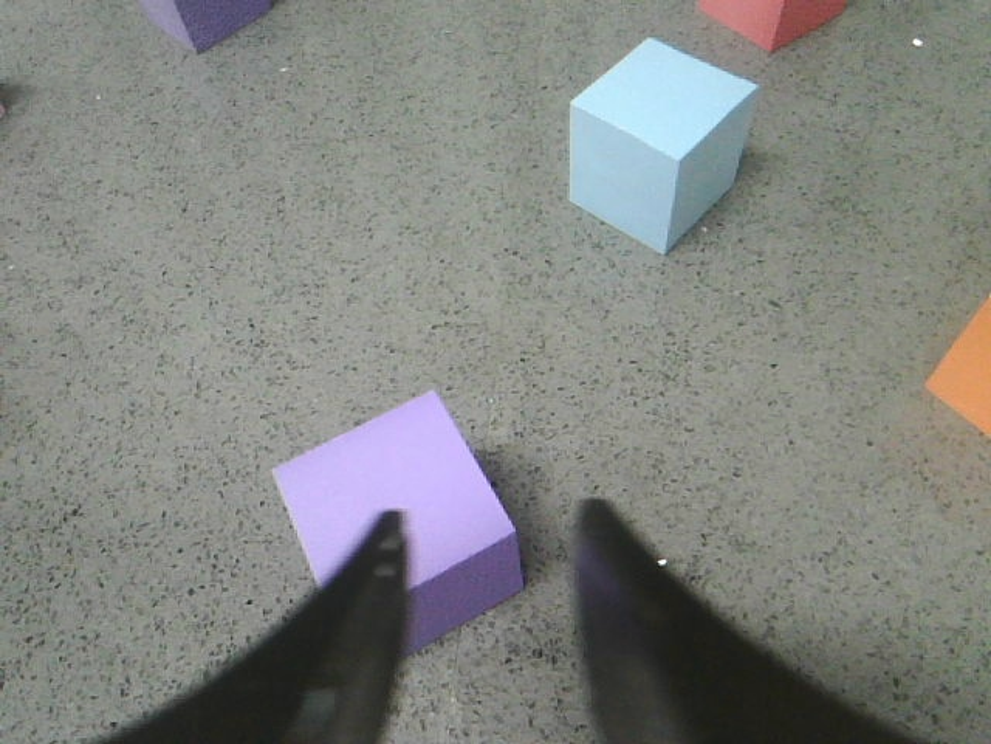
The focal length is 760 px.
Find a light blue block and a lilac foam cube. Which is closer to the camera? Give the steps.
Light blue block: at (661, 124), depth ≈ 33.2 cm
Lilac foam cube: at (408, 461), depth ≈ 25.3 cm
Comparison: 25.3 < 33.2
Closer: lilac foam cube
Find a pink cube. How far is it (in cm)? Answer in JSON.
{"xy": [771, 24], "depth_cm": 43.3}
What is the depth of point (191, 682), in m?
0.277
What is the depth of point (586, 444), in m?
0.317
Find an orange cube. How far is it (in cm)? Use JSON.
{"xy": [962, 378], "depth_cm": 30.1}
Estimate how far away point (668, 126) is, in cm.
33.1
